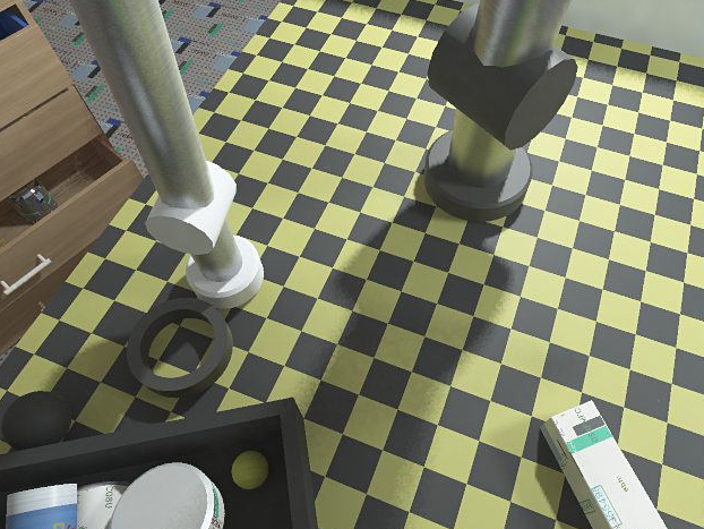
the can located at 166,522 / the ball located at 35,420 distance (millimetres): 168
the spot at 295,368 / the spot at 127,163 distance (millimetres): 917
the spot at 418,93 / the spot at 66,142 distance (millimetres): 884
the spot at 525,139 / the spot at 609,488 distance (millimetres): 341
